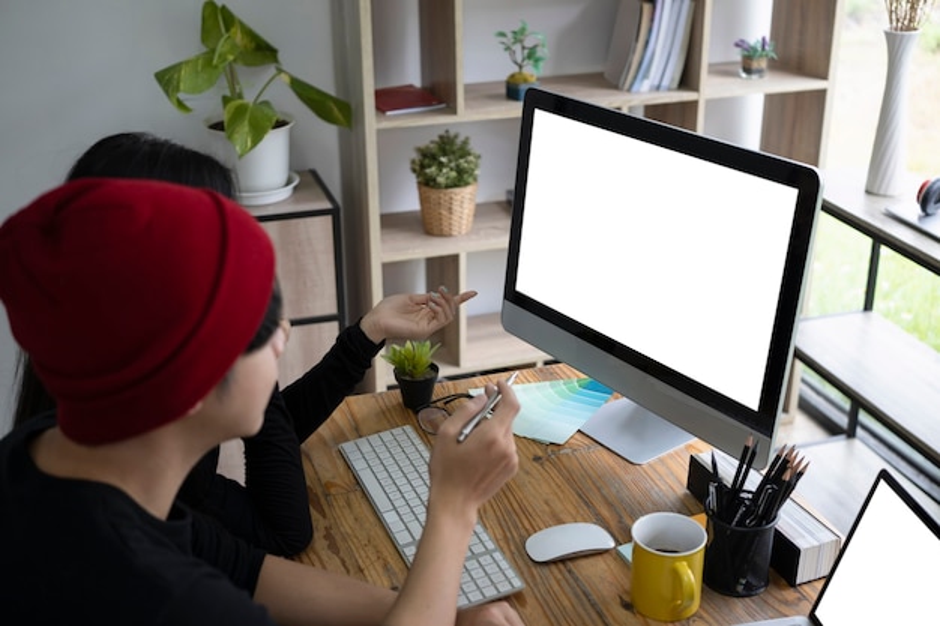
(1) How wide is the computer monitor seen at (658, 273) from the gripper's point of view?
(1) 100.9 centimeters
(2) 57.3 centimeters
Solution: (2)
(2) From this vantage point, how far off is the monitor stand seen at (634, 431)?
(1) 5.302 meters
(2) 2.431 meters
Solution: (2)
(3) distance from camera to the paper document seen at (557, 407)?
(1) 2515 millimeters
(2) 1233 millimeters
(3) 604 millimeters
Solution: (1)
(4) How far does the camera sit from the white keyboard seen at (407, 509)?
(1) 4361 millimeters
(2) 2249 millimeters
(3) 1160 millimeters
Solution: (2)
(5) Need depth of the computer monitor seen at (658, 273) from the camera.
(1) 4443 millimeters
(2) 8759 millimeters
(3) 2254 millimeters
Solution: (3)
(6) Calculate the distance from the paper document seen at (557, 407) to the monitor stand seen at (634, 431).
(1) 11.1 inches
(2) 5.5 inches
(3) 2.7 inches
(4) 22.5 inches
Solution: (2)
